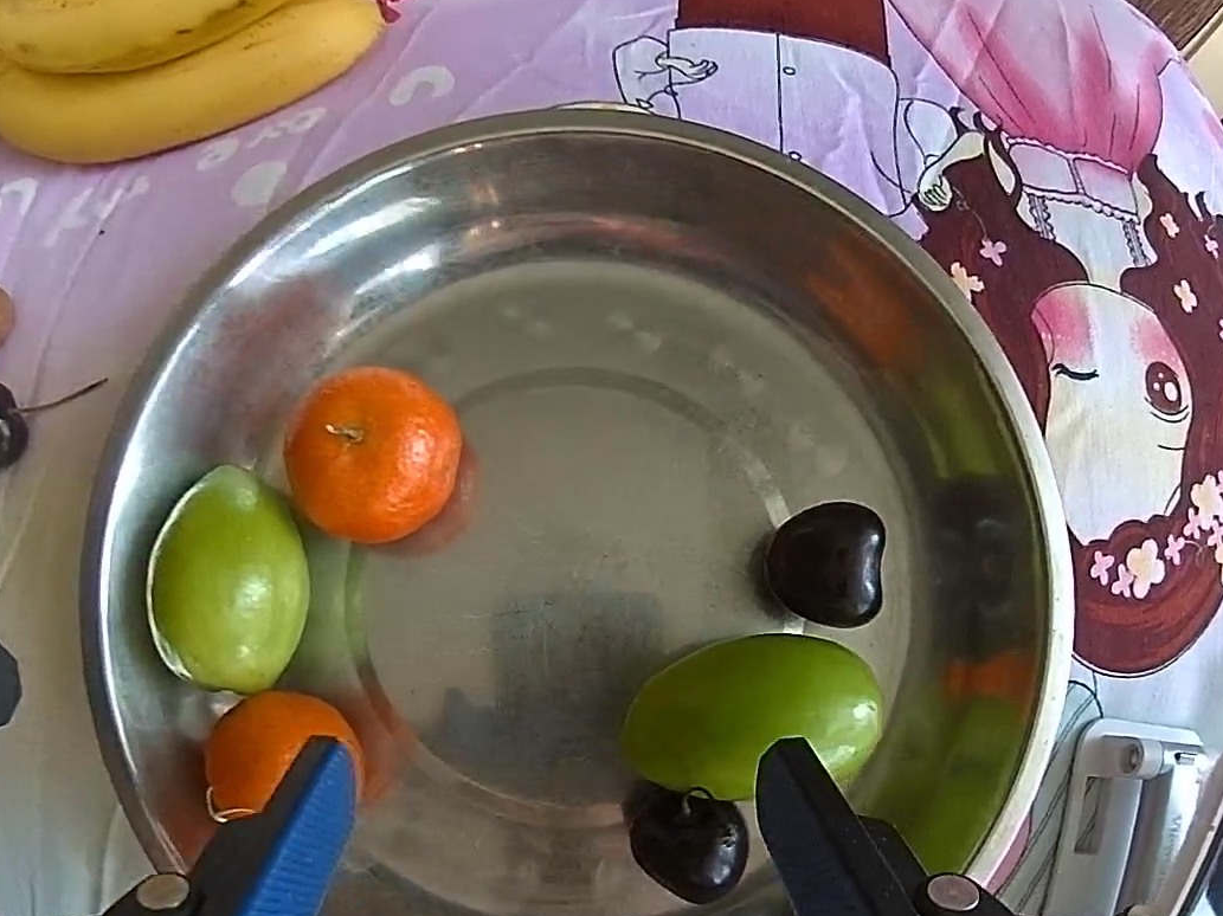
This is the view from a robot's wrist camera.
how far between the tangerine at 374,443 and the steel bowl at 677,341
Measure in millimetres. 85 mm
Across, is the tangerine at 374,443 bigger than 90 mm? no
